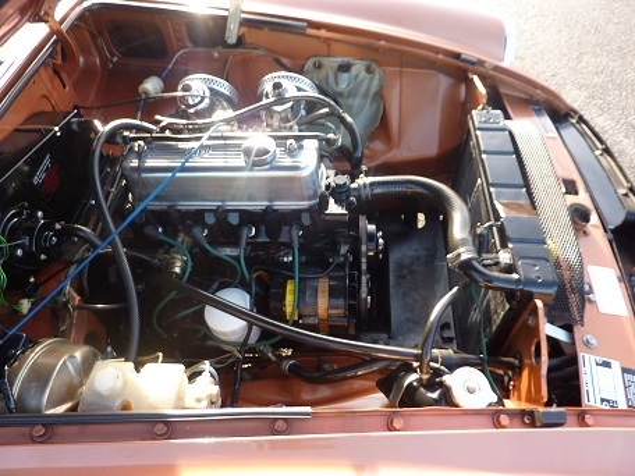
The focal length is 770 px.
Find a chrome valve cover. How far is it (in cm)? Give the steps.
Position in the image: (229, 173)
Edge pixels: (123, 170), (325, 173)
Size in the image = √((325 − 123)² + (173 − 170)²) = 202 px
Physical size ≈ 37.7 cm
Distance = focal length × physical size ÷ size in the image = 770 × 37.7 ÷ 202 = 143.7 cm
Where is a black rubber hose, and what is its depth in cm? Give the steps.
Position in the image: (291, 330)
Edge pixels: (155, 280), (417, 361)
Size in the image = √((417 − 155)² + (361 − 280)²) = 274 px
Physical size ≈ 49.9 cm
Distance = focal length × physical size ÷ size in the image = 770 × 49.9 ÷ 274 = 140.2 cm
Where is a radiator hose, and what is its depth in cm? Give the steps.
Position in the image: (451, 217)
Edge pixels: (362, 176), (521, 290)
Size in the image = √((521 − 362)² + (290 − 176)²) = 196 px
Physical size ≈ 37.4 cm
Distance = focal length × physical size ÷ size in the image = 770 × 37.4 ÷ 196 = 146.9 cm
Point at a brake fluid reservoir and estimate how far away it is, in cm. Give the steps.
Position in the image: (134, 387)
Edge pixels: (82, 391), (187, 382)
Size in the image = √((187 − 82)² + (391 − 382)²) = 105 px
Physical size ≈ 17.1 cm
Distance = focal length × physical size ÷ size in the image = 770 × 17.1 ÷ 105 = 125.4 cm
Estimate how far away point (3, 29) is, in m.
1.551
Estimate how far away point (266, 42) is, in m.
1.810
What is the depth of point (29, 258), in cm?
142.9
